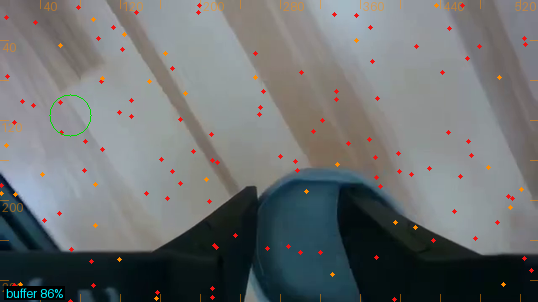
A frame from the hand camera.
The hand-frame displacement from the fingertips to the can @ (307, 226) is 0 cm right, 1 cm down and 1 cm back.
